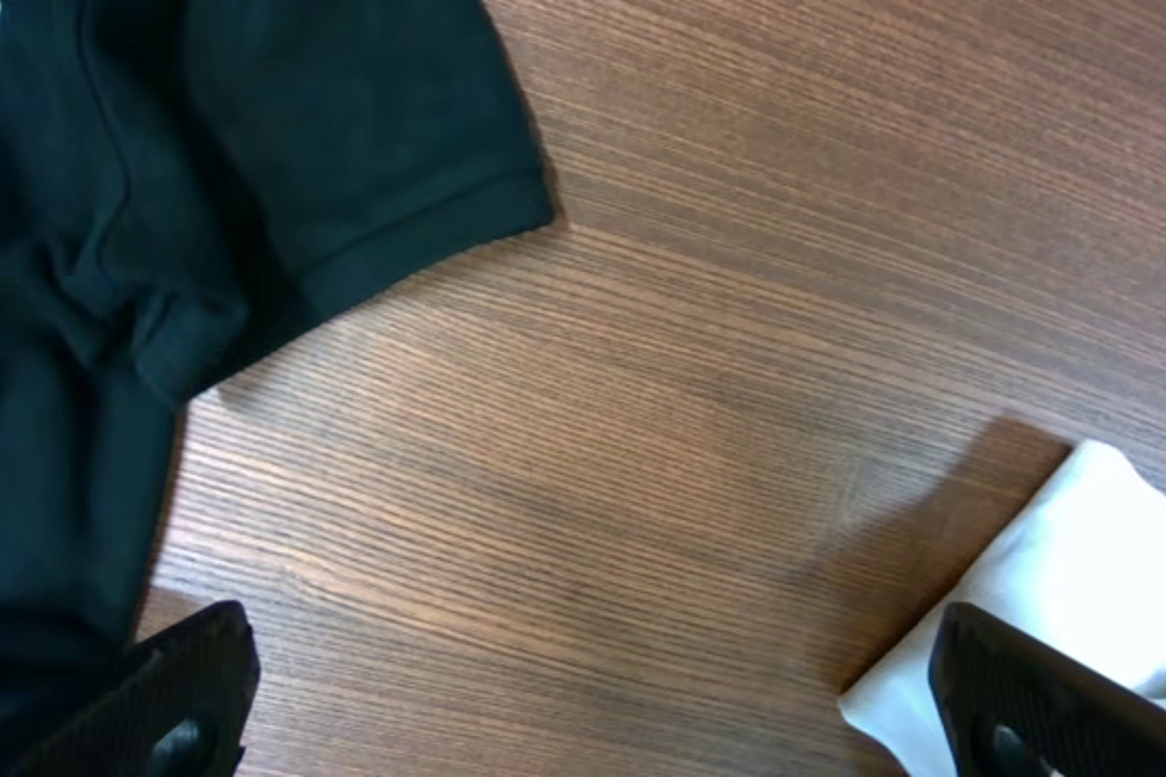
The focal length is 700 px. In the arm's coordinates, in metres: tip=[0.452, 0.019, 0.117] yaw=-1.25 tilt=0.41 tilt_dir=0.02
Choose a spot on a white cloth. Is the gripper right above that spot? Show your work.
White cloth: pixel (1113, 575)
Where the gripper would land: (544, 470)
Offset right in the image ≈ 0.197 m
Offset up in the image ≈ -0.038 m
Image right, in the arm's axes = (cos(yaw), sin(yaw)) = (cos(-1.25), sin(-1.25)) = (0.315, -0.949)
Image up, in the arm's axes = (-sin(yaw), cos(yaw)) = (0.949, 0.315)
Move = offset right × image right + offset up × image up = 0.197 × (0.315, -0.949) + (-0.038) × (0.949, 0.315) = (0.026, -0.199) m
Goal = tip + move = (0.452, 0.019) + (0.026, -0.199) = (0.478, -0.180) m
Distance to move = √(0.026² + (-0.199)²) = 0.201 m
Lined up (within 0.02 m)? 0.201 ≥ 0.02, so no
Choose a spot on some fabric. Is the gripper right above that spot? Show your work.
Fabric: pixel (201, 162)
Where the gripper would land: (544, 470)
Offset right in the image ≈ -0.092 m
Offset up in the image ≈ 0.087 m
Image right, in the arm's axes = (cos(yaw), sin(yaw)) = (cos(-1.25), sin(-1.25)) = (0.315, -0.949)
Image up, in the arm's axes = (-sin(yaw), cos(yaw)) = (0.949, 0.315)
Move = offset right × image right + offset up × image up = -0.092 × (0.315, -0.949) + 0.087 × (0.949, 0.315) = (0.054, 0.115) m
Goal = tip + move = (0.452, 0.019) + (0.054, 0.115) = (0.506, 0.134) m
Distance to move = √(0.054² + 0.115²) = 0.127 m
Lined up (within 0.02 m)? 0.127 ≥ 0.02, so no
